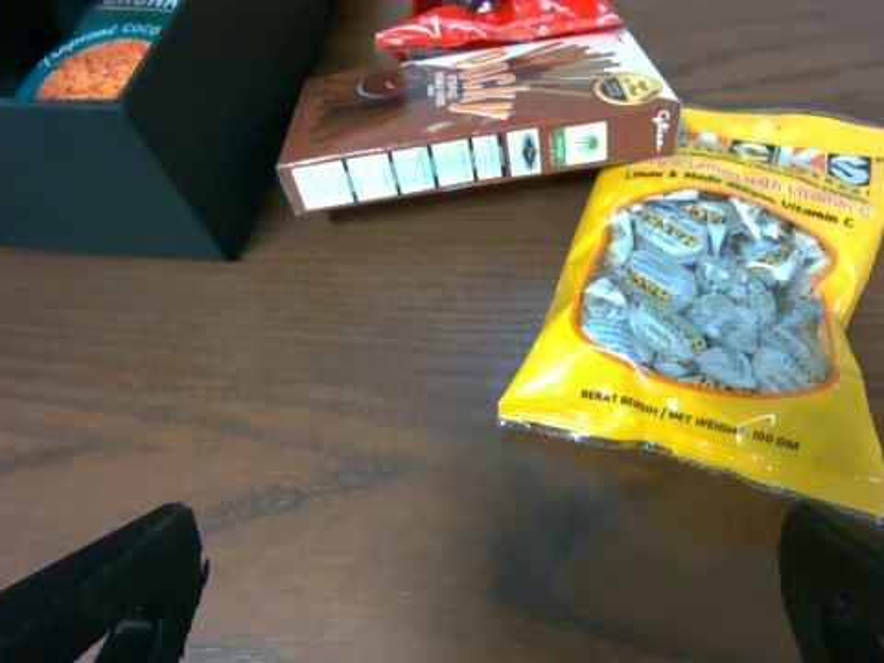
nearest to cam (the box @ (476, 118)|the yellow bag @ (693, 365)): the yellow bag
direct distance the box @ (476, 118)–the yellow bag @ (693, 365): 0.116 meters
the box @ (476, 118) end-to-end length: 0.143 meters
